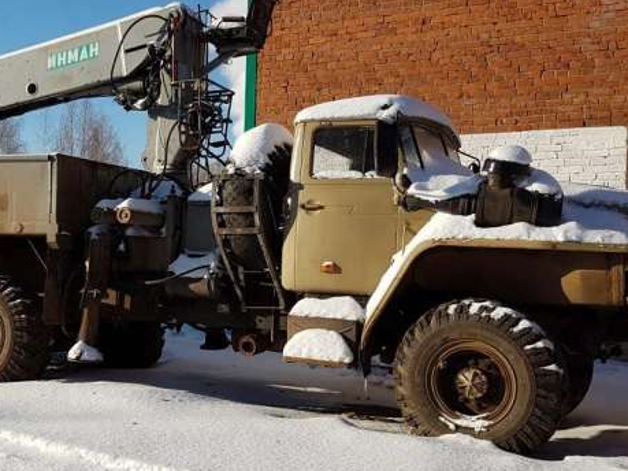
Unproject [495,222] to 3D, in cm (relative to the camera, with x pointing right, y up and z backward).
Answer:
(120, 9, -515)

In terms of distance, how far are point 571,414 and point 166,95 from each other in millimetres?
4791

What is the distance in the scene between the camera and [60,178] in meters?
6.41

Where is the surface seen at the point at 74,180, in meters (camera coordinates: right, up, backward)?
(-2.18, 0.51, -6.61)

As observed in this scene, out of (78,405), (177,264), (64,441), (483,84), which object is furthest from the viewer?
(483,84)

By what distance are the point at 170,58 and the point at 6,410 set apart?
3.71 metres

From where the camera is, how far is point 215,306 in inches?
260

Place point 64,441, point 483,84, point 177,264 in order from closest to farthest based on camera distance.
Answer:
point 64,441 < point 177,264 < point 483,84

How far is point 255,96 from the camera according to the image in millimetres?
11636

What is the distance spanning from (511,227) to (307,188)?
1.63 metres

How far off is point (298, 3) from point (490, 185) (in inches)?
278

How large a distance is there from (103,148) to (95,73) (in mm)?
42058

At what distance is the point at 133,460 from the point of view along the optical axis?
13.8 feet

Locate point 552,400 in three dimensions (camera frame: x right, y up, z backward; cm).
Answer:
(147, -103, -481)

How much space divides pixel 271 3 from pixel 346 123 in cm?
249

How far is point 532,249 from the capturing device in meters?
5.15

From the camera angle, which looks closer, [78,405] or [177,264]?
[78,405]

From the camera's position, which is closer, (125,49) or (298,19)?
(125,49)

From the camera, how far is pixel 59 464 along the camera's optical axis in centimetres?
417

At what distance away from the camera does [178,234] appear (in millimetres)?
7000

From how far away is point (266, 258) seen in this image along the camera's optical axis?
6.07 m

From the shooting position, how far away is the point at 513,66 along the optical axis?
10.2 m

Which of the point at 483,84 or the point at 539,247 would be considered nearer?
the point at 539,247
